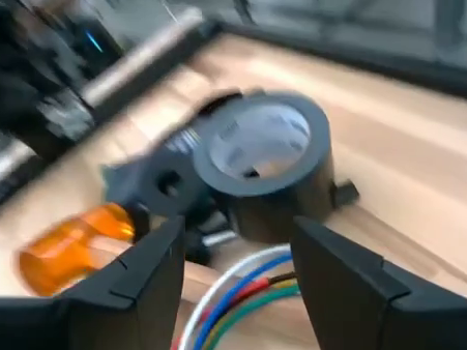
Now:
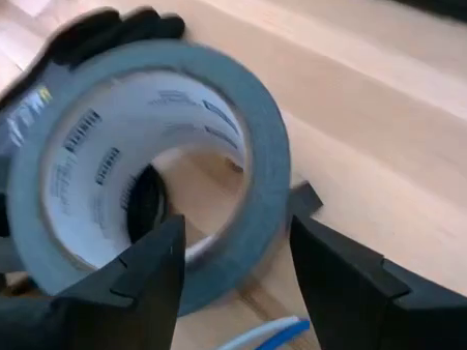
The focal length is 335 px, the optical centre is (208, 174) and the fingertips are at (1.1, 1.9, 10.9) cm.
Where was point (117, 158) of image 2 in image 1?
[239, 155]
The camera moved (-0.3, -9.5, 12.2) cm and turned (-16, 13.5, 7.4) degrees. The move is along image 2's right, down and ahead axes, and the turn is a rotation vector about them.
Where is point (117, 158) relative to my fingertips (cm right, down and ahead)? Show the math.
In image 1: (239, 155)
Lens distortion: small
Without the rotation = (239, 155) rotated by (16, -13.5, -7.4) degrees = (150, 57)
Shift in y = 57 − 158 = -101 px
Pixels from centre = 57 − 174 = -117 px
Depth = (focal length × move down − pixels from centre × move ahead) / shift = (335 × (-9.5) − (-117) × 12.2) / (-101) = (-3182.5 − (-1427.4)) / (-101) = -1755.1 / (-101) = 17.4 cm
Right of the camera = (x − centre x) × depth / focal length = (117 − 208) × 17.4 / 335 = -4.7 cm
Down from the camera = (y − centre y) × depth / focal length = (158 − 174) × 17.4 / 335 = -0.8 cm
Offset = (right, down, depth) − fingertips = (-4.7, -0.8, 17.4) − (1.1, 1.9, 10.9) = (-5.8, -2.7, 6.5) cm
Between the fingers? no
